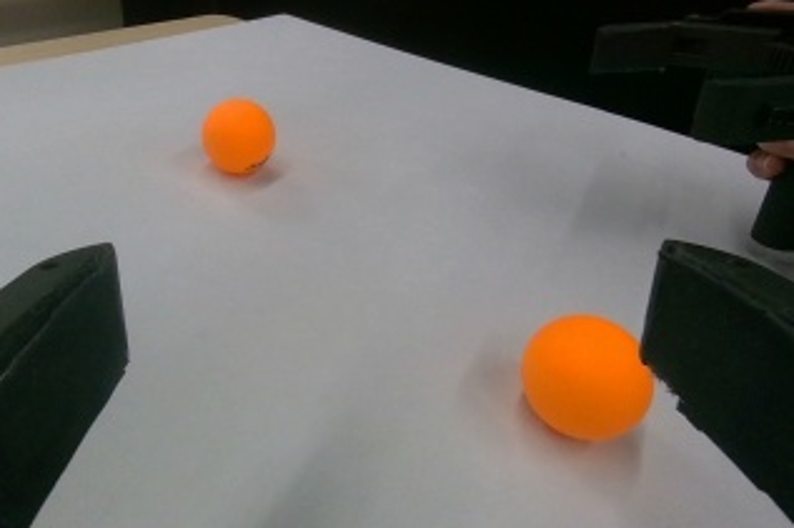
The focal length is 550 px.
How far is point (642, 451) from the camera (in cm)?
18.4
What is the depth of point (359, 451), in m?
0.17
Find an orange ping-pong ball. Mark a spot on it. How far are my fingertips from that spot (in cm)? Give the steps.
Where the fingertips would meet: pixel (374, 263), depth ≈ 11.4 cm
Orange ping-pong ball: pixel (587, 379), depth ≈ 16.6 cm
Forward = object depth - fingertip depth = 16.6 - 11.4 = 5.2 cm
Right of the fingertips ≈ 7.0 cm
Down from the fingertips ≈ 3.9 cm
Straight-line distance = √(forward² + right² + down²) = √(5.2² + 7.0² + 3.9²) = 9.6 cm
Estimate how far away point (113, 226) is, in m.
0.25
